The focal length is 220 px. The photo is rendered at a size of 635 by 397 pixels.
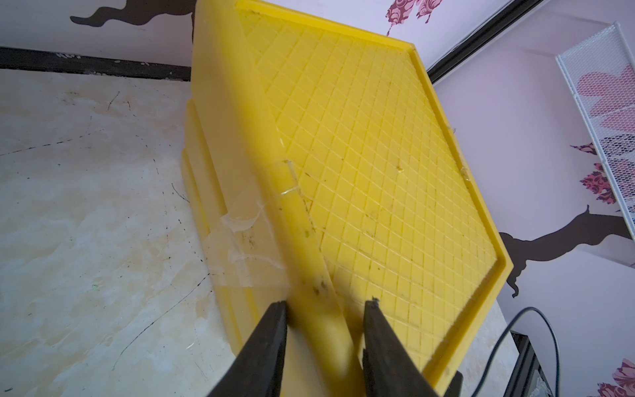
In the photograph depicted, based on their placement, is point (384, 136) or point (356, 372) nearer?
point (356, 372)

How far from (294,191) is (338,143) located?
54mm

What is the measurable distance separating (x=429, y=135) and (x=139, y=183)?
0.302 metres

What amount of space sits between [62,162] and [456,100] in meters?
0.828

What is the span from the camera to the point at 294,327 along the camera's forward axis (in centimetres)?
7.9

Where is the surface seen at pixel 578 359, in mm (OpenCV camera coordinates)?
(652, 400, 559)

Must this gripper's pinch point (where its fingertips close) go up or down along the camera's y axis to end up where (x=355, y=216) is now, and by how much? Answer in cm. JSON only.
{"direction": "up", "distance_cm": 3.7}

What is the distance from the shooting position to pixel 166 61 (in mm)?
312

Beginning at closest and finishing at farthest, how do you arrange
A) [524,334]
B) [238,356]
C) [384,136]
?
[238,356] → [384,136] → [524,334]

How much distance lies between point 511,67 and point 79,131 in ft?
2.743

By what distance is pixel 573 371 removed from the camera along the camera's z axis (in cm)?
56.9

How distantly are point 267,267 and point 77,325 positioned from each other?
232 mm

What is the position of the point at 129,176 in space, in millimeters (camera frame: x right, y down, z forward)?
(-208, -14, 242)

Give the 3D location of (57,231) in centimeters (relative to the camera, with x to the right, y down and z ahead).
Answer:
(-24.0, 3.6, 20.3)

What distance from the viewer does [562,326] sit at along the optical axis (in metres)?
0.570

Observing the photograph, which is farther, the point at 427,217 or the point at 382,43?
the point at 382,43

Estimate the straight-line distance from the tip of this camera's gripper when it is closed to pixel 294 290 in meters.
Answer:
0.028

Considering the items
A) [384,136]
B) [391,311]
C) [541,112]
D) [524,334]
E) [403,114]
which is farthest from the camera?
[524,334]

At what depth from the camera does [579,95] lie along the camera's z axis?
46.3 cm

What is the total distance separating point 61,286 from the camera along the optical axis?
19.5 cm

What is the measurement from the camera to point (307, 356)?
0.253ft

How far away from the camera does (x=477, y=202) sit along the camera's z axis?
0.202 metres

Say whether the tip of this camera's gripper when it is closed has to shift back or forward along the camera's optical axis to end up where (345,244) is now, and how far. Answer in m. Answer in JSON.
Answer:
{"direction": "forward", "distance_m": 0.017}

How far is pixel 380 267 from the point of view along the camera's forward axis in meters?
0.121

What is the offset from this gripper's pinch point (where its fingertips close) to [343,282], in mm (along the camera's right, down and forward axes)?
(11, -9, 12)

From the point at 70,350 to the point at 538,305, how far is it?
0.915 metres

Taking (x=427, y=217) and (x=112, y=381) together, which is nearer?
(x=427, y=217)
